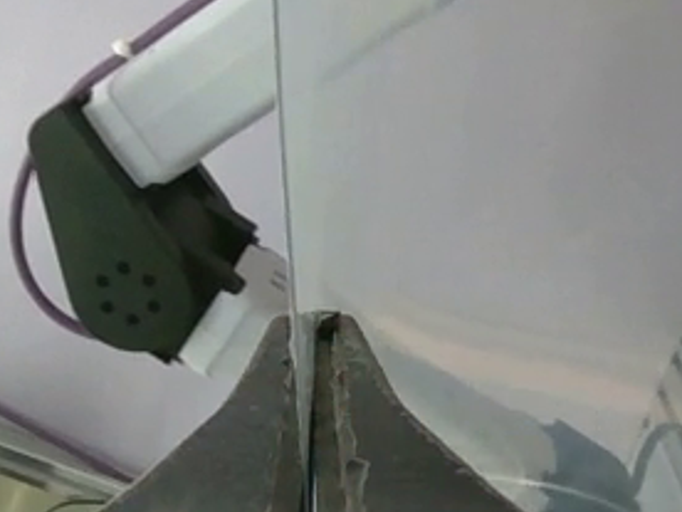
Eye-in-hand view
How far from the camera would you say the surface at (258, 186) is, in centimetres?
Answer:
87.0 centimetres.
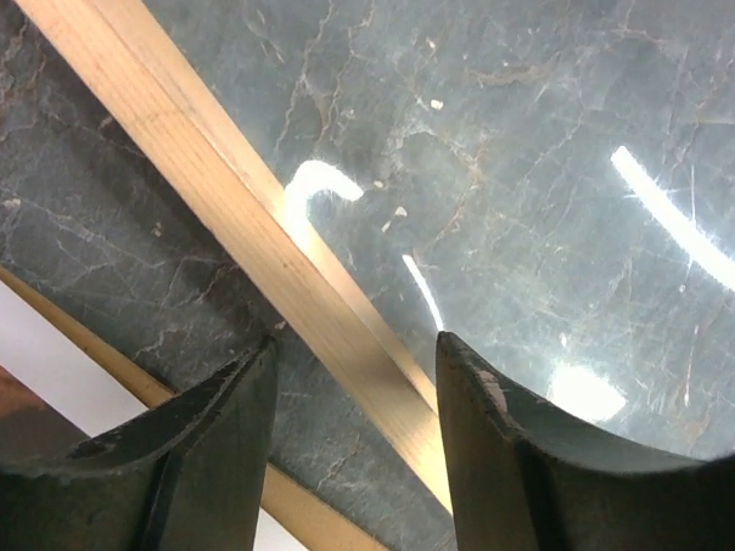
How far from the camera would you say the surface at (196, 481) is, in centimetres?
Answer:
7.4 centimetres.
